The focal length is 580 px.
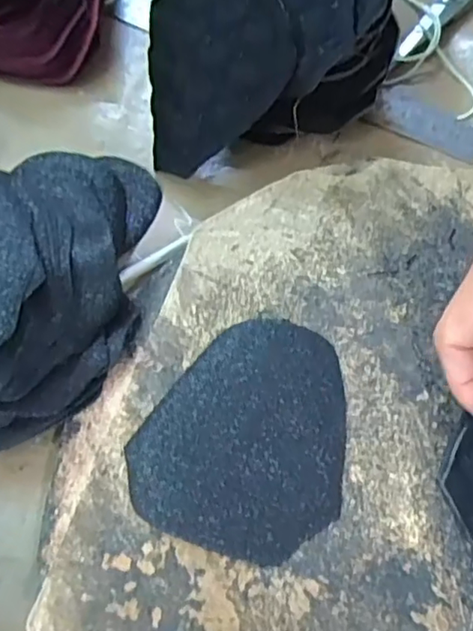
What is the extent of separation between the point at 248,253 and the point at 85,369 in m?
0.097

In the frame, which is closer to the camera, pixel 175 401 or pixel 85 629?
pixel 85 629

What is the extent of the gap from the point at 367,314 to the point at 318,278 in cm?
3.0

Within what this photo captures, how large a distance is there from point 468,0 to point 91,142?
0.805ft

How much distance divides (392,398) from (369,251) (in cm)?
7.8

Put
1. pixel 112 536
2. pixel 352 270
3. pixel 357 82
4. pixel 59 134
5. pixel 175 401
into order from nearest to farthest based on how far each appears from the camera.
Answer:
1. pixel 112 536
2. pixel 175 401
3. pixel 352 270
4. pixel 357 82
5. pixel 59 134

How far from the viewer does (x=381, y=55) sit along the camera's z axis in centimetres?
32.0

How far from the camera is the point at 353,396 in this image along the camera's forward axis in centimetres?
25.4

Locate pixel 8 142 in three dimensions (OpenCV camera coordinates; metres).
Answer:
(-0.126, -0.094, 0.367)

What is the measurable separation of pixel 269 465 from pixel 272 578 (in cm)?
4.6

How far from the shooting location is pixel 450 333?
0.225 m

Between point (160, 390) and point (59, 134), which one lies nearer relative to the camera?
point (160, 390)

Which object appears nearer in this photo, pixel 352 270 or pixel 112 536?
pixel 112 536

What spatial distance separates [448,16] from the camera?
37.7 cm

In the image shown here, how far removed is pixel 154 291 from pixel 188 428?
75mm

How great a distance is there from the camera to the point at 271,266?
29.2cm

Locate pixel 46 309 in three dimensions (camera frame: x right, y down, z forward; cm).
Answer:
(-7.8, -0.1, 25.8)

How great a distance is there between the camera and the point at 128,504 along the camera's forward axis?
0.240m

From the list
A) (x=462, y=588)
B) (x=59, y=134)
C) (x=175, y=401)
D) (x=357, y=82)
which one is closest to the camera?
(x=462, y=588)

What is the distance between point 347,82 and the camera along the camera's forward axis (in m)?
0.316

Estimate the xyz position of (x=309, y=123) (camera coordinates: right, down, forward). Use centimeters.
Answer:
(4.0, -10.0, 32.7)

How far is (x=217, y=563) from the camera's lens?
224mm

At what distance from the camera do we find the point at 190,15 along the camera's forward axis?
0.314 meters
